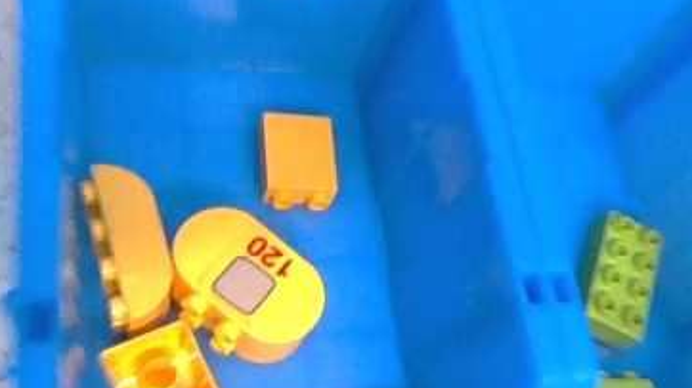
Q1. If the lime green lego seen at column 627, row 257 were exchanged with the orange block seen at column 295, row 142, would the lime green lego seen at column 627, row 257 have to travel rightward in the camera's view?
A1. no

Q2. If the frame were rotated by two half-turns, where would the lime green lego seen at column 627, row 257 sit relative to the orange block seen at column 295, row 142, right or left?
A2. right

